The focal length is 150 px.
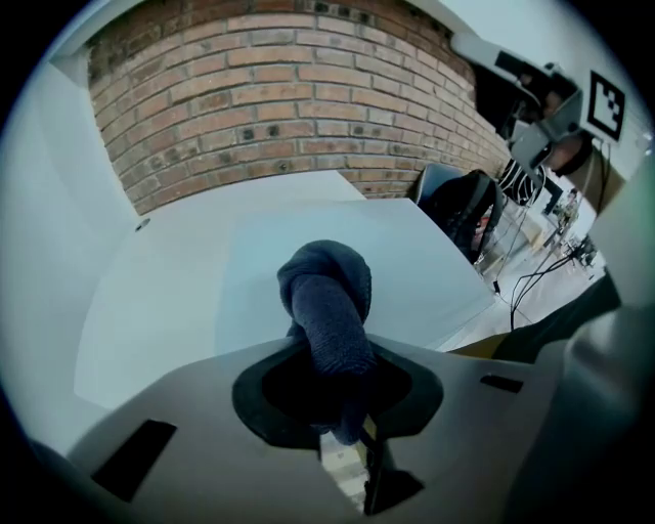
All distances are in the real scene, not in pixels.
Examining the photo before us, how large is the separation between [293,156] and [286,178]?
8.3cm

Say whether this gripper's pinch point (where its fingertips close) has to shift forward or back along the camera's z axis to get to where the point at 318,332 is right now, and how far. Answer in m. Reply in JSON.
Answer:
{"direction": "back", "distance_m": 0.034}

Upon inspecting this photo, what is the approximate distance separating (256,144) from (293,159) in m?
0.130

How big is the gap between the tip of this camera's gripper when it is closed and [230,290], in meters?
0.196

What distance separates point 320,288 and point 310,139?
0.541 m

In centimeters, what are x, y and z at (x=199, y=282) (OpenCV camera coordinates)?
(-22.8, 3.8, 22.1)

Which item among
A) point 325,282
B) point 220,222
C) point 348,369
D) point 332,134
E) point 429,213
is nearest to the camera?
point 348,369

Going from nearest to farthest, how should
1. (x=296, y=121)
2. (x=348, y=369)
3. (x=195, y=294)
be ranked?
1. (x=348, y=369)
2. (x=195, y=294)
3. (x=296, y=121)

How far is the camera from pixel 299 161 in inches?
18.68

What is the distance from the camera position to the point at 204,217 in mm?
334

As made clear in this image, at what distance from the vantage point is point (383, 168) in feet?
1.929

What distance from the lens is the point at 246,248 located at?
272 mm

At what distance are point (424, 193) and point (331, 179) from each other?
480 mm

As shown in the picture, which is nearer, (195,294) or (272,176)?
(195,294)

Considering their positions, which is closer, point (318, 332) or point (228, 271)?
point (318, 332)

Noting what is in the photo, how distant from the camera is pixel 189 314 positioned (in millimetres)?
186

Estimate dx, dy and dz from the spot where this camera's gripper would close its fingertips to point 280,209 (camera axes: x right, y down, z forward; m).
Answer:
(-0.127, -0.180, 0.245)

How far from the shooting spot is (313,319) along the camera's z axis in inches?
3.20

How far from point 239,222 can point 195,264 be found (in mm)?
133

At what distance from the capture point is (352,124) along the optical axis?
1.391ft

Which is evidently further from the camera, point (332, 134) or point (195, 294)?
point (332, 134)

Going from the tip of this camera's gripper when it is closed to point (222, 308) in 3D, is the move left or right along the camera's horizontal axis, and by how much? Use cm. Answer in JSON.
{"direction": "left", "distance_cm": 16.8}

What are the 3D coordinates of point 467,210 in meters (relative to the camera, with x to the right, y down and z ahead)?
(0.535, -0.199, 0.469)

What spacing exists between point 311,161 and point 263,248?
0.398 m

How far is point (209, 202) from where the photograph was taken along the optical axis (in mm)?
380

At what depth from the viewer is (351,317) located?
81 millimetres

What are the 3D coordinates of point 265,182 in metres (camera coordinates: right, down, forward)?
(-0.209, -0.256, 0.450)
